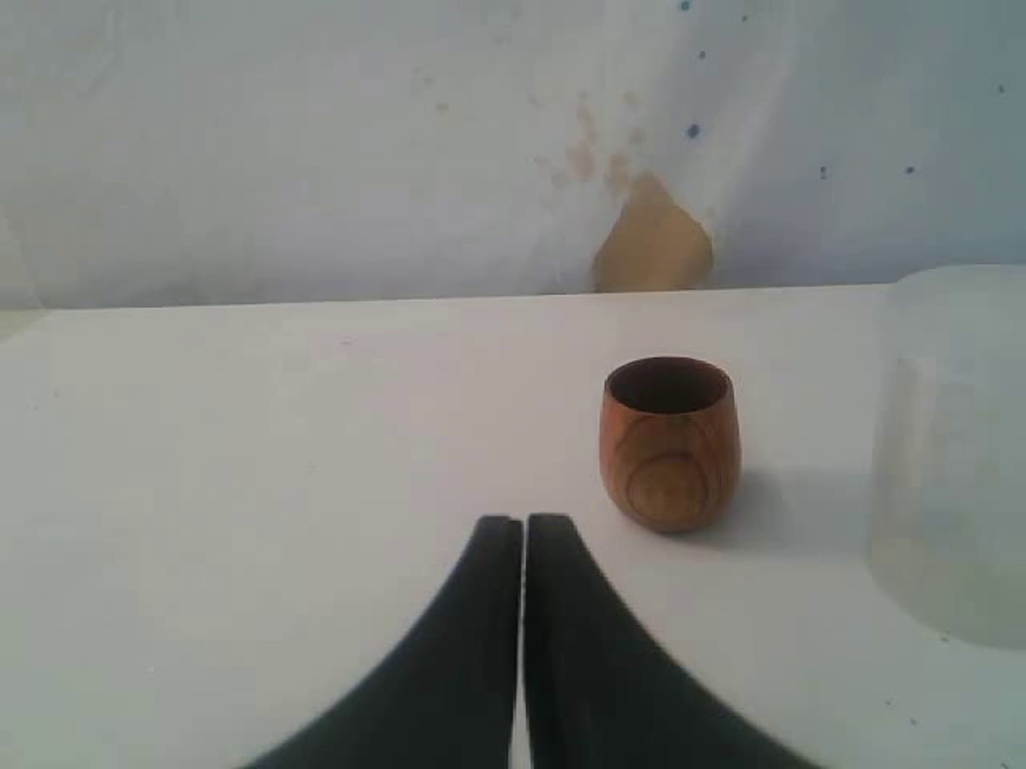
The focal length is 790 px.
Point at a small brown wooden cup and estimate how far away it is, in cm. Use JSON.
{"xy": [667, 436], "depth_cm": 38.8}
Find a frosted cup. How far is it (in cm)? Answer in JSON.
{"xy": [949, 457], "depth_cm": 45.7}
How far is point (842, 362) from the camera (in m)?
0.583
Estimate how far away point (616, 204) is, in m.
0.744
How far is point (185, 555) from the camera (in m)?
0.442
